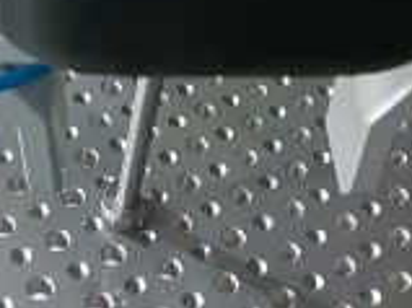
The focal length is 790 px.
Roughly how much farther back than the slim metal post at pixel (141, 146) is the spot at (304, 177)?
A) 57mm B) 23mm C) 90mm D) 36mm
=> A
Say how far the spot at (76, 229) is from the slim metal post at pixel (141, 146).
A) 82mm B) 43mm
=> B
100mm — is the spot at (169, 278) closer than that to the camera?
A) Yes B) No
=> B
